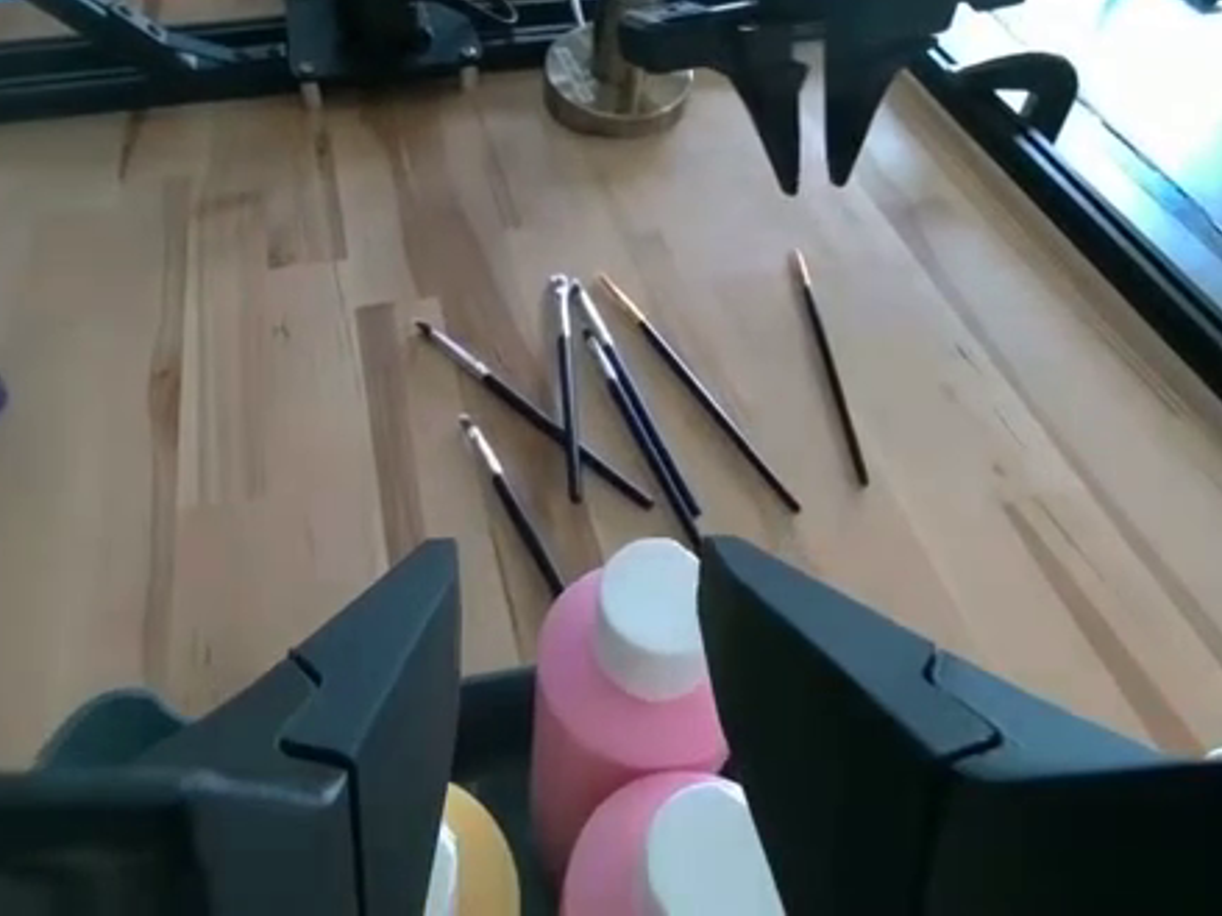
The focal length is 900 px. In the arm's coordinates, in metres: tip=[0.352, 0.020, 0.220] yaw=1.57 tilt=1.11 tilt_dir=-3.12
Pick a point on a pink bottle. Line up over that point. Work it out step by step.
Pink bottle: at (630, 664)
Going straight down, the gripper lands at: (583, 828)
Gap right in the picture ≈ 0.010 m
Gap up in the picture ≈ 0.023 m
Picture right, in the arm's axes = (cos(yaw), sin(yaw)) = (cos(1.57), sin(1.57)) = (0.001, 1.000)
Picture up, in the arm's axes = (-sin(yaw), cos(yaw)) = (-1.000, 0.001)
Move = gap right × picture right + gap up × picture up = 0.010 × (0.001, 1.000) + 0.023 × (-1.000, 0.001) = (-0.023, 0.010) m
Target = tip + move = (0.352, 0.020) + (-0.023, 0.010) = (0.329, 0.030) m
Distance to move = √((-0.023)² + 0.010²) = 0.025 m
Lined up before moving (within 0.02 m)? 0.025 ≥ 0.02, so no
